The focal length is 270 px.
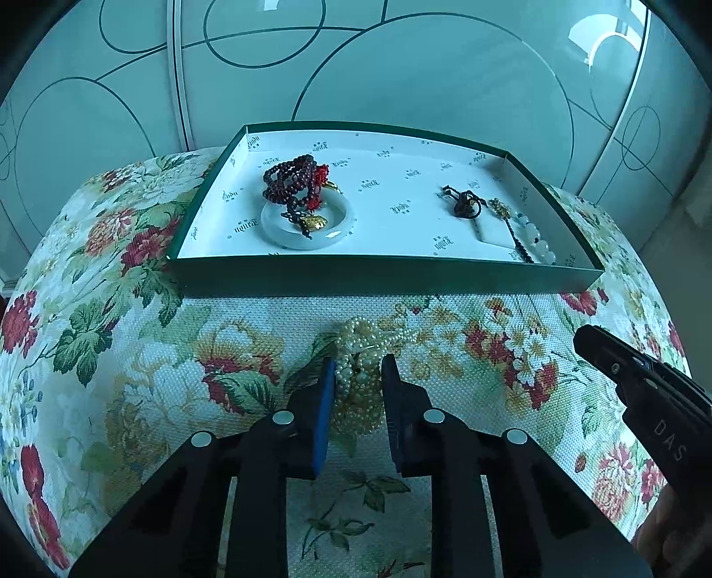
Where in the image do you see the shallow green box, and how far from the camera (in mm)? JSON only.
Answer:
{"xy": [383, 276], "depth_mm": 147}

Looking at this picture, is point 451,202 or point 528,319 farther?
point 451,202

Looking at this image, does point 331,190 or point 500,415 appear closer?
point 500,415

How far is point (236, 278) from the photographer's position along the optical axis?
0.14m

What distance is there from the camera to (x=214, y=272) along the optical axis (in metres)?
0.13

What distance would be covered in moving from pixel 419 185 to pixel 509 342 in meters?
0.17

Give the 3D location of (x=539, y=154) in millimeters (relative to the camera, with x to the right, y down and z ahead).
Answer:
(307, -244, 340)

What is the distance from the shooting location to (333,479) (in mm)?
103

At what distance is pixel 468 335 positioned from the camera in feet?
0.51

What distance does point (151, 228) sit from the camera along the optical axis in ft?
0.59

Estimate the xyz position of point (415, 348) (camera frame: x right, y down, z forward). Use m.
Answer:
(0.032, 0.028, 0.148)

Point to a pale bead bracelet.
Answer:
(539,238)

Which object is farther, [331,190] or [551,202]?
[551,202]

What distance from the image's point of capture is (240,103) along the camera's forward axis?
264 mm

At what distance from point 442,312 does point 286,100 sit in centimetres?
31.9

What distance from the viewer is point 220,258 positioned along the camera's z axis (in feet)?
0.40

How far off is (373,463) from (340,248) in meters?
0.13

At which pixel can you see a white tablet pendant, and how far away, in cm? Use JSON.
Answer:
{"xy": [494, 231], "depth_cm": 21.6}

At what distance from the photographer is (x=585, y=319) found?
17.8 cm

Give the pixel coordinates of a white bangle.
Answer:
(272, 222)

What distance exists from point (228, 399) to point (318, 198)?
0.512ft
